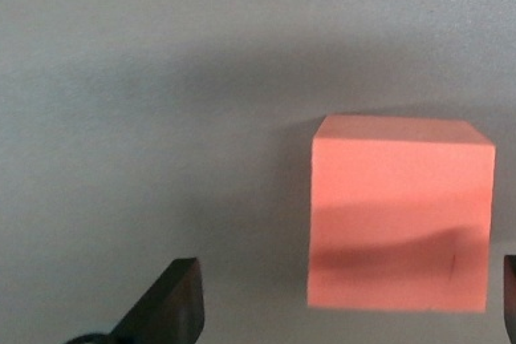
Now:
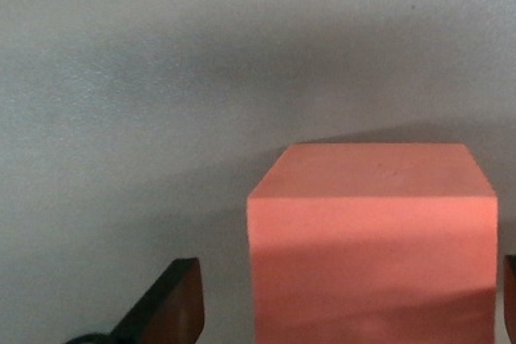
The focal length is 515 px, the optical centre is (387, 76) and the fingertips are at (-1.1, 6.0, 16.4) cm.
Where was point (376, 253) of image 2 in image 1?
[405, 182]
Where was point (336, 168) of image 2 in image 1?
[371, 127]
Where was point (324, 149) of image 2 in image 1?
[357, 118]
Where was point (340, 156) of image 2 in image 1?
[370, 121]
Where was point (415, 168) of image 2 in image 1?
[432, 130]
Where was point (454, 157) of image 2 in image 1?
[459, 126]
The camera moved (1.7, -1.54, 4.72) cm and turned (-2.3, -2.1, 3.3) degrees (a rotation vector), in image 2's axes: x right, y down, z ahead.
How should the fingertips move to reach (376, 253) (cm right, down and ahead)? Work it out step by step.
In image 1: (405, 182)
Lens distortion: small
Without the rotation = (405, 182) rotated by (2.3, 2.1, -3.3) degrees = (429, 159)
Shift in y = 159 − 253 = -94 px
Pixels from centre = 159 − 76 = 83 px
Depth = (focal length × move down − pixels from centre × move ahead) ÷ shift = (515 × (-1.54) − 83 × 4.72) ÷ (-94) = (-793.1 − 391.76) ÷ (-94) = -1184.86 ÷ (-94) = 12.6 cm
Right of the camera = (x − centre x) × depth ÷ focal length = (376 − 387) × 12.6 ÷ 515 = -0.3 cm
Down from the camera = (y − centre y) × depth ÷ focal length = (253 − 76) × 12.6 ÷ 515 = 4.3 cm
Offset = (right, down, depth) − fingertips = (-0.3, 4.3, 12.6) − (-1.1, 6.0, 16.4) = (0.8, -1.7, -3.8) cm
Between the fingers? no
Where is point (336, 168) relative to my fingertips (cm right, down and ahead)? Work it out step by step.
In image 1: (371, 127)
Lens distortion: small
Without the rotation = (371, 127) rotated by (2.3, 2.1, -3.3) degrees = (392, 106)
Shift in y = 106 − 168 = -62 px
Pixels from centre = 106 − 76 = 30 px
Depth = (focal length × move down − pixels from centre × move ahead) ÷ shift = (515 × (-1.54) − 30 × 4.72) ÷ (-62) = (-793.1 − 141.6) ÷ (-62) = -934.7 ÷ (-62) = 15.1 cm
Right of the camera = (x − centre x) × depth ÷ focal length = (336 − 387) × 15.1 ÷ 515 = -1.5 cm
Down from the camera = (y − centre y) × depth ÷ focal length = (168 − 76) × 15.1 ÷ 515 = 2.7 cm
Offset = (right, down, depth) − fingertips = (-1.5, 2.7, 15.1) − (-1.1, 6.0, 16.4) = (-0.4, -3.3, -1.3) cm
Between the fingers? no
